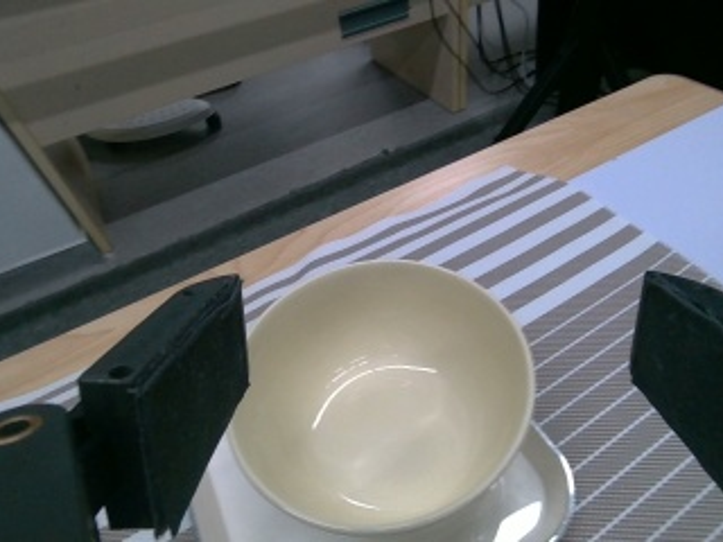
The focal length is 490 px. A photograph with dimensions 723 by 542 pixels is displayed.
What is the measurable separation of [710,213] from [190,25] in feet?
3.728

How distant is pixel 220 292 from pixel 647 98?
516mm

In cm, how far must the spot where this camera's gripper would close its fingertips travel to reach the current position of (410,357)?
14.6

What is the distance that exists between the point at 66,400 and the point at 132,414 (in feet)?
0.907

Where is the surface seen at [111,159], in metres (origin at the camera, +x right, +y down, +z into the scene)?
(-0.825, -0.371, 1.670)

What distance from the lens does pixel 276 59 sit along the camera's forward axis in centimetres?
126.1

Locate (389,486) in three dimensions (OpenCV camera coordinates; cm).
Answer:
(1.3, 10.1, 22.7)

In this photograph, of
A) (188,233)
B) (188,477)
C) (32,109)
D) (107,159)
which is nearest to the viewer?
(188,477)

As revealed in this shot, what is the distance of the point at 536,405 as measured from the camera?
0.803 feet

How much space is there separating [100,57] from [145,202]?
0.478 m

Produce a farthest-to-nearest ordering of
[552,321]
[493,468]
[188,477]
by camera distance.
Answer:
[552,321] > [493,468] > [188,477]

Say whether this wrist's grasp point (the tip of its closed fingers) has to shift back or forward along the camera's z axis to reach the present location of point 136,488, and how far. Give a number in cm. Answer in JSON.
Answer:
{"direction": "back", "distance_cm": 4.6}

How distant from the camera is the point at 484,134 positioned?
1.507 meters

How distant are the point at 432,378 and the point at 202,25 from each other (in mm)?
1141

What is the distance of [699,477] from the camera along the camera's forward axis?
210mm

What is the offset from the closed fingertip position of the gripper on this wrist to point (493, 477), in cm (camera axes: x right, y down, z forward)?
(2.7, 6.0, 4.5)

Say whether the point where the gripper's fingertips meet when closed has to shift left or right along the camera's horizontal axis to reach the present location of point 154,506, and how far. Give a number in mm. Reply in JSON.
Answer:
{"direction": "left", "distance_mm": 44}

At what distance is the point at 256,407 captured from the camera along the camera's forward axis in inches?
8.06

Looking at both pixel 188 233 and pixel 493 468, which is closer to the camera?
pixel 493 468

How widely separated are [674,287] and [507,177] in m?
0.330

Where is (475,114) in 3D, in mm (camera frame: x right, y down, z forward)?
(377, -517, 1591)

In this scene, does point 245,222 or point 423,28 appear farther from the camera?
point 423,28

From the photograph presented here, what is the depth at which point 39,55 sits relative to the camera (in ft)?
3.375

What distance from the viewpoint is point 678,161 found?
0.361 m

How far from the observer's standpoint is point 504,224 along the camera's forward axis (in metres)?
0.337

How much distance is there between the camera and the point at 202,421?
8.1 cm
